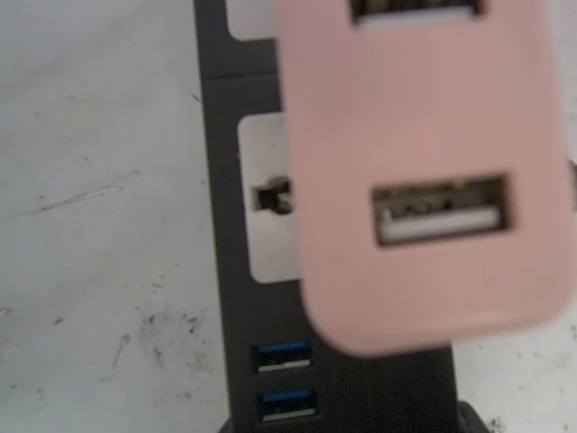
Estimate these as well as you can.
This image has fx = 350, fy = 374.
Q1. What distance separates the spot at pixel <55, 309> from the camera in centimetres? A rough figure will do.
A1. About 12 centimetres.

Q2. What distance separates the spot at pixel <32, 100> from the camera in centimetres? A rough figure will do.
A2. About 12 centimetres.

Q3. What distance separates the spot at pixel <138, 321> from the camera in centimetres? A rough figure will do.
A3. About 11 centimetres.

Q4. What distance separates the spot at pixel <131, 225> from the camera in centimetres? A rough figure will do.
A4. About 12 centimetres.

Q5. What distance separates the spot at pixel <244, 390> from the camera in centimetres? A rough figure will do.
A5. About 7 centimetres.

